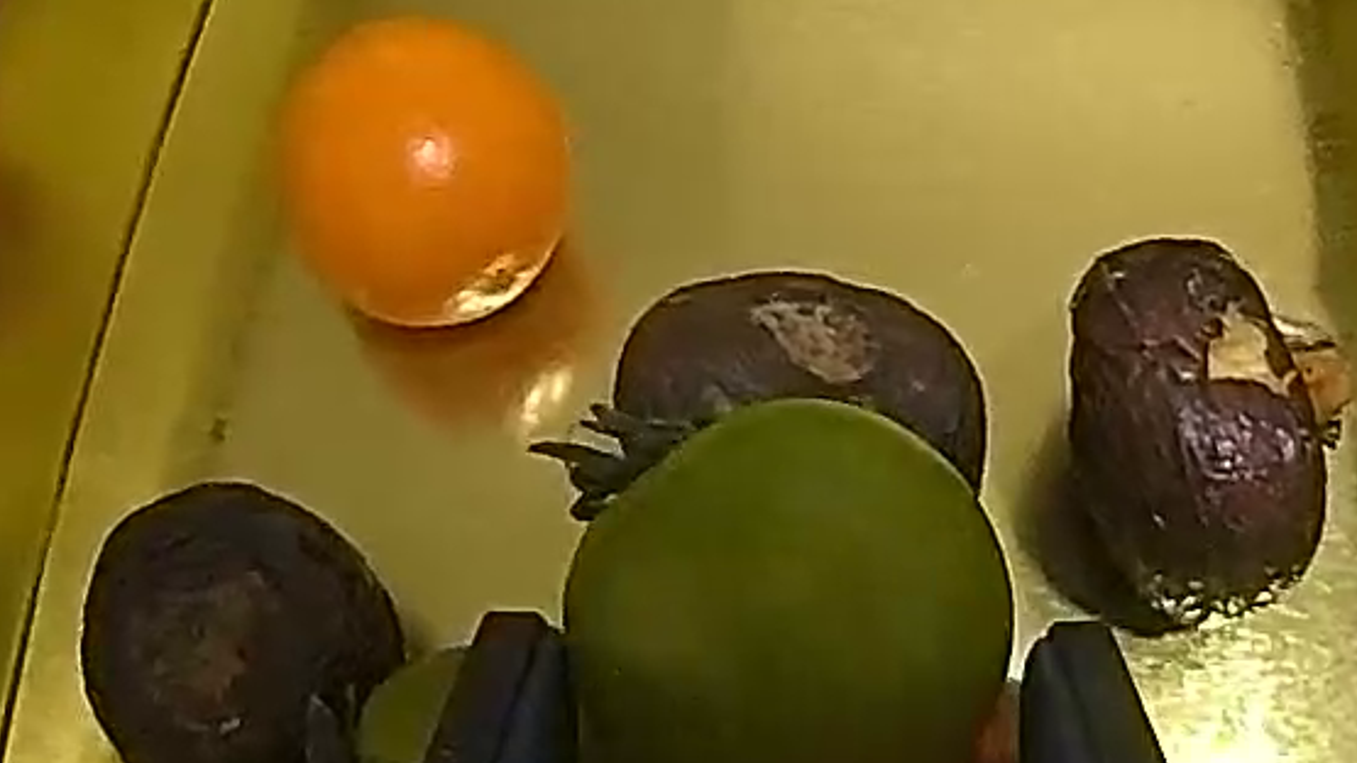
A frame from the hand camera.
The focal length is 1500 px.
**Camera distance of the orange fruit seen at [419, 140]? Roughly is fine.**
6 inches

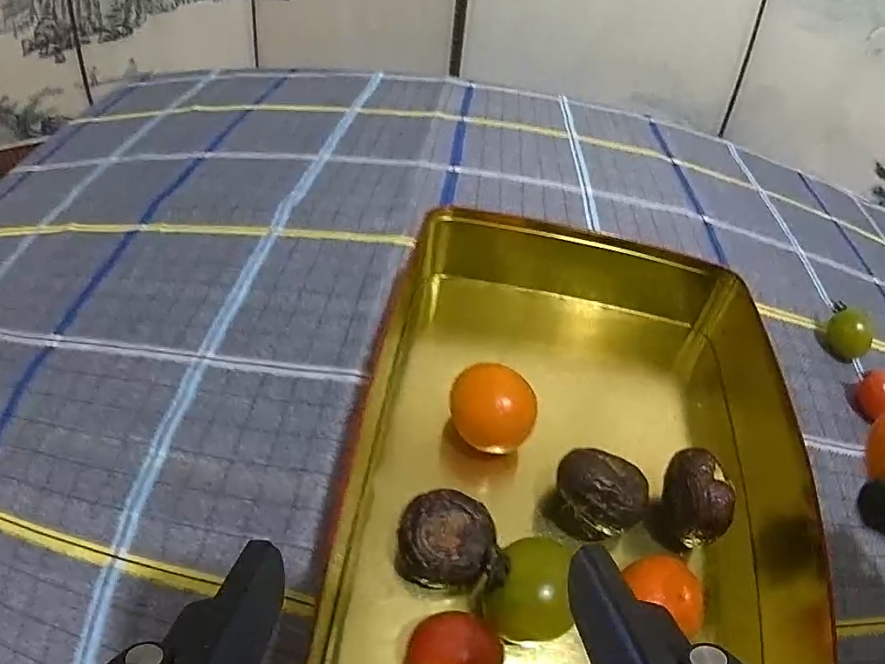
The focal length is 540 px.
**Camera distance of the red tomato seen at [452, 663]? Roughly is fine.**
6 inches

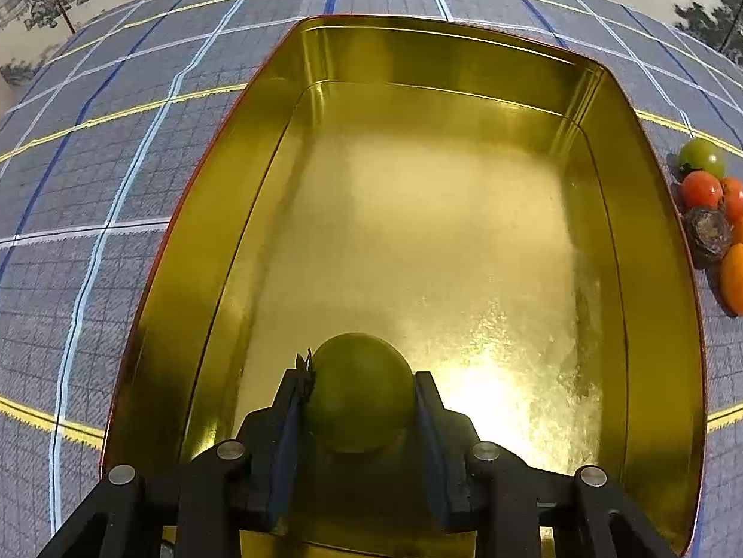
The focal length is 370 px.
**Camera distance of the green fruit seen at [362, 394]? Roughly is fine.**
4 inches

